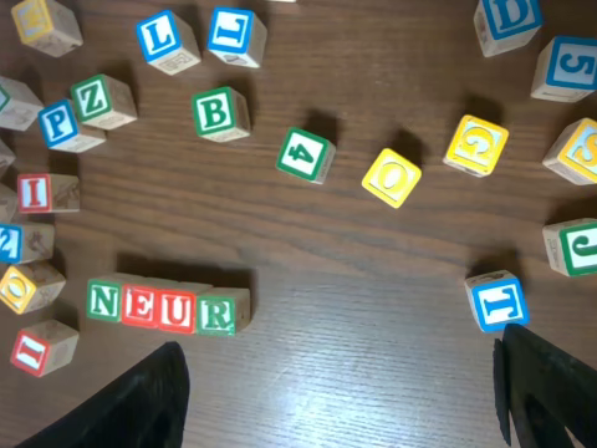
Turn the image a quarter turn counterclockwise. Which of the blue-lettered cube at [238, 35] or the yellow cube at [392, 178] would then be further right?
the yellow cube
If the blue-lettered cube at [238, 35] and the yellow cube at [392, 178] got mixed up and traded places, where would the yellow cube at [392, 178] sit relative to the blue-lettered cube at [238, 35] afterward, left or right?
left
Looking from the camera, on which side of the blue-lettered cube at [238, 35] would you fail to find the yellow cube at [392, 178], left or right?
left
